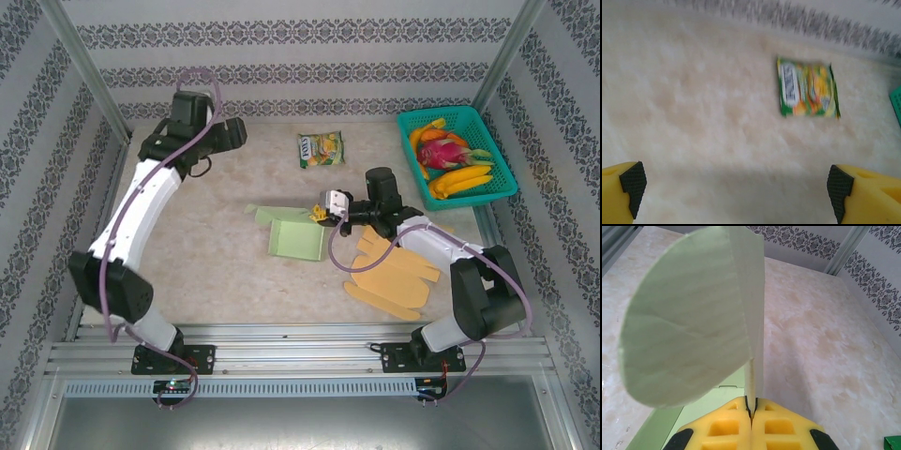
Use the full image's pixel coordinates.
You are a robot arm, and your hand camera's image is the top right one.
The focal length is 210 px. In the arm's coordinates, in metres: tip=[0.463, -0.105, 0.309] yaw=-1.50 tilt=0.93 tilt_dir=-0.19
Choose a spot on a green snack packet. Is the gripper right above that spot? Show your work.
Green snack packet: pixel (807, 88)
Going straight down, the gripper lands at: (676, 187)
Offset right in the picture ~ 0.247 m
Offset up in the picture ~ 0.202 m
Picture right, in the arm's axes = (cos(yaw), sin(yaw)) = (cos(-1.50), sin(-1.50)) = (0.071, -0.997)
Picture up, in the arm's axes = (-sin(yaw), cos(yaw)) = (0.997, 0.071)
Move = offset right * picture right + offset up * picture up = 0.247 * (0.071, -0.997) + 0.202 * (0.997, 0.071) = (0.219, -0.232) m
Target = tip + move = (0.463, -0.105) + (0.219, -0.232) = (0.682, -0.337) m
Distance to move = sqrt(0.219**2 + (-0.232)**2) = 0.319 m
Lined up (within 0.02 m)? 0.319 >= 0.02, so no
